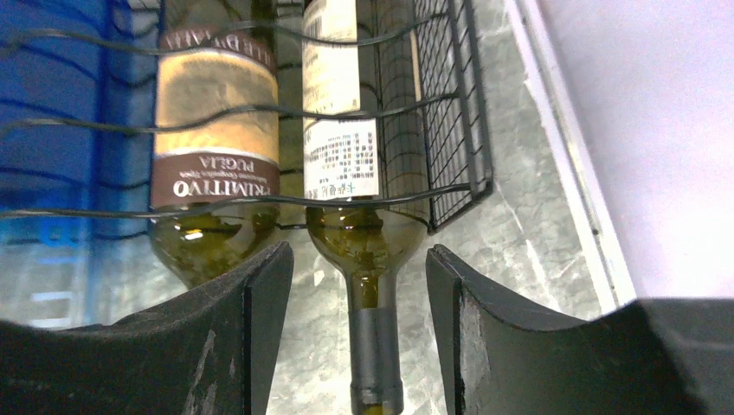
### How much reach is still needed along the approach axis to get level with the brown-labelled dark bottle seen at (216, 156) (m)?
Still 0.065m.

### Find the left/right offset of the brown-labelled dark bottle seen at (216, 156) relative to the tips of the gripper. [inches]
It's 3.1in left.

